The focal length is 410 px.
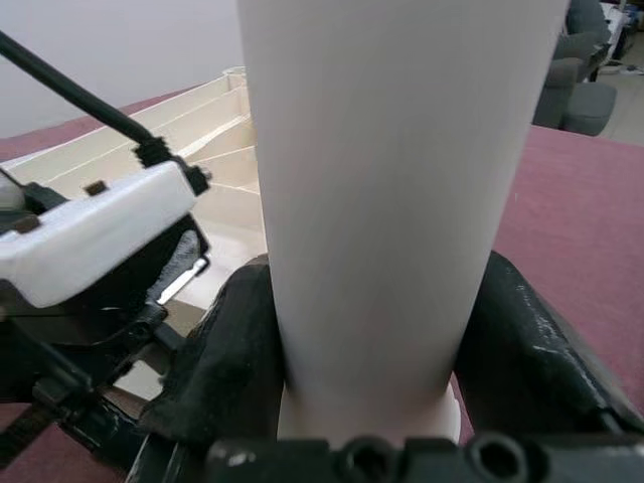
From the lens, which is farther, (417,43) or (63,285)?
(63,285)

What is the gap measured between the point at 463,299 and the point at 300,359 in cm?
2.9

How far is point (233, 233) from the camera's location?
0.282 meters

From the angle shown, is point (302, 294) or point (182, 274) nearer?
point (302, 294)

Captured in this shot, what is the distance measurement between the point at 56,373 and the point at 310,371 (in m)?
0.077

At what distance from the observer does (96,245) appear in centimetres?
7.5

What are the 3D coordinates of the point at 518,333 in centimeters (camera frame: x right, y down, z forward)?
(2.9, 1.5, 6.0)

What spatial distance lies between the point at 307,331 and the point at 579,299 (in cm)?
23.9

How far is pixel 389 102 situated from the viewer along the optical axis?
0.165ft

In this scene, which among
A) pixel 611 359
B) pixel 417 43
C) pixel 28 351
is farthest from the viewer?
pixel 611 359

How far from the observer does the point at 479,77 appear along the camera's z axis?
0.050 metres

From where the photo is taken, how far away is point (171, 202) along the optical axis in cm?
8.8

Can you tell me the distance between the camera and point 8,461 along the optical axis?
11.7 centimetres

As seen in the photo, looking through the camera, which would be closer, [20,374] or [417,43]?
[417,43]

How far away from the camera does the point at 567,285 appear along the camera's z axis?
25.4 cm

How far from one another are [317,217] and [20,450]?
12.5cm

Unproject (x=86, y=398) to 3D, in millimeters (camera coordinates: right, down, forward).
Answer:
(-68, 47, 115)

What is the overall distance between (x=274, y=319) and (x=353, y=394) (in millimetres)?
19

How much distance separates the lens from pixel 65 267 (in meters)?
0.072

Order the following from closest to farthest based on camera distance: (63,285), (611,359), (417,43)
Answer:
(417,43)
(63,285)
(611,359)

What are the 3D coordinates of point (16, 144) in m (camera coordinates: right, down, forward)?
(-0.341, -0.101, 0.449)

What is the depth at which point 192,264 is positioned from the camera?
103 millimetres

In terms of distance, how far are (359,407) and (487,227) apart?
0.039m
